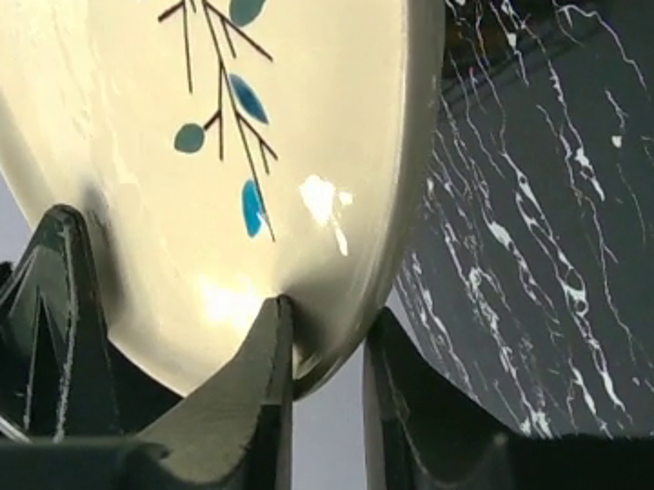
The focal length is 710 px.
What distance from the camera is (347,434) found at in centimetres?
83.1

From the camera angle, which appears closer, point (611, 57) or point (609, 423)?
point (611, 57)

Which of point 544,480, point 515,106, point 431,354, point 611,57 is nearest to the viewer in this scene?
point 544,480

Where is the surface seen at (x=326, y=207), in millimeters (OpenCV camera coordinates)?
(0, -7, 126)

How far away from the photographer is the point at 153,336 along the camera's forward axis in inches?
8.60

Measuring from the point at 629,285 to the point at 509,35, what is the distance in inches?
5.35

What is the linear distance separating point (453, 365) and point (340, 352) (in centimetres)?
56.2

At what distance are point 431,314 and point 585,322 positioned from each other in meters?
0.291

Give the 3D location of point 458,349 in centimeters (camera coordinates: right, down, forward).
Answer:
(11.7, 9.2, 63.2)

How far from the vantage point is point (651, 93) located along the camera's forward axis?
0.880ft

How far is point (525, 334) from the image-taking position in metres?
0.477

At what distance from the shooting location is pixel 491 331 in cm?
53.6

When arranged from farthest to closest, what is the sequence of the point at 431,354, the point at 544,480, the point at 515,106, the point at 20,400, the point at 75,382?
the point at 431,354 > the point at 515,106 > the point at 20,400 > the point at 75,382 > the point at 544,480

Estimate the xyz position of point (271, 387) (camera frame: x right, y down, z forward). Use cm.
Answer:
(-0.8, 1.9, 9.8)

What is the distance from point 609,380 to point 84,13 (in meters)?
0.327

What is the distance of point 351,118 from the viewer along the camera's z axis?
113 mm

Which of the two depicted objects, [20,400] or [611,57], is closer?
[20,400]

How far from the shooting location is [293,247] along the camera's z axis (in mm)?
139

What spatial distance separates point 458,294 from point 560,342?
15.2 cm

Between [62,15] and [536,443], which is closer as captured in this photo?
[536,443]

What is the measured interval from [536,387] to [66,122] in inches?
14.96

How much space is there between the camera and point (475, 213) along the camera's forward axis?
48.2 cm

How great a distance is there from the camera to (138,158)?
0.189m
